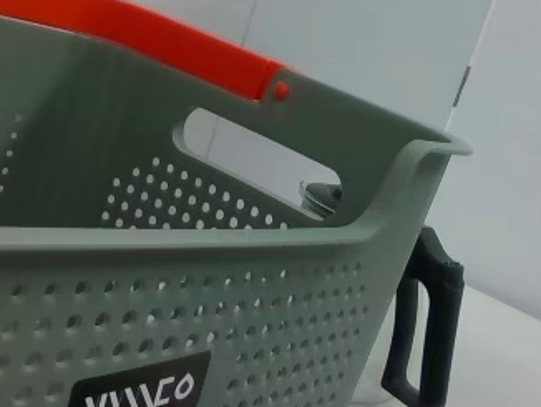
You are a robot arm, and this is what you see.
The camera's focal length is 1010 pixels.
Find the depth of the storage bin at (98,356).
about 290 mm
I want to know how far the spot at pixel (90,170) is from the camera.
about 558 mm
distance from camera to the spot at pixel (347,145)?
about 476 mm
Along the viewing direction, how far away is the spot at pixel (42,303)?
about 265 mm
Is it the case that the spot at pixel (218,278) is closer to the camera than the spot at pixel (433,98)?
yes
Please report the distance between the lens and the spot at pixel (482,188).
about 1029 mm
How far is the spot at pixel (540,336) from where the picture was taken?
about 925 mm
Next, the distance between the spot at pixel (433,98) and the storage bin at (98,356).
about 734 mm
